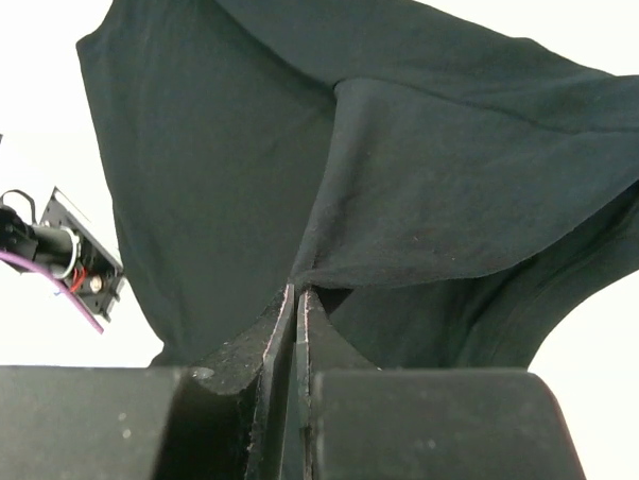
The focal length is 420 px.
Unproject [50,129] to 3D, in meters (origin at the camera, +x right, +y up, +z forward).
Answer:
(-0.408, 0.168, 0.624)

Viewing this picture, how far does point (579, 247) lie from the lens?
0.267 metres

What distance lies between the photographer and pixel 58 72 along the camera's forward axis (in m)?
0.631

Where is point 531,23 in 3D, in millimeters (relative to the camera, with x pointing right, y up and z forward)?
(154, 157, 305)

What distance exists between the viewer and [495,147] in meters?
0.290

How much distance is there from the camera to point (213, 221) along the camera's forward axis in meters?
0.431

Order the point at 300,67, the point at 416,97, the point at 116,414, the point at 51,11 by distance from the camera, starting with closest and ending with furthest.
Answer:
the point at 116,414
the point at 416,97
the point at 300,67
the point at 51,11

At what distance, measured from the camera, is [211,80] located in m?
0.459

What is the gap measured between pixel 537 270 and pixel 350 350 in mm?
235

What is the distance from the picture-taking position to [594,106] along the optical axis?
270 mm

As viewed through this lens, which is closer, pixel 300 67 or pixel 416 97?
pixel 416 97

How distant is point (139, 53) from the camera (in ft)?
1.734

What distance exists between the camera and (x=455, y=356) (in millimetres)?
294

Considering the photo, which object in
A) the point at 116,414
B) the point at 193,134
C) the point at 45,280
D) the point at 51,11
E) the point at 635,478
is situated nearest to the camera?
the point at 116,414

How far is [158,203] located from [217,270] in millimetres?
122

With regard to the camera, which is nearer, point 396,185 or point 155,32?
point 396,185

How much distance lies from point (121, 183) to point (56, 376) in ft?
1.753

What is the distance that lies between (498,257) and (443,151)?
0.296 ft

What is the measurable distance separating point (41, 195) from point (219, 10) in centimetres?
37.9

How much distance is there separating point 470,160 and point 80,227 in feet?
1.611

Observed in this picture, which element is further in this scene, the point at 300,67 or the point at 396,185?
the point at 300,67

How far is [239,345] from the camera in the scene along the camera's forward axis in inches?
3.53

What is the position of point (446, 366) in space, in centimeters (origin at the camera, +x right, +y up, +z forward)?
(9.1, -9.1, 29.7)
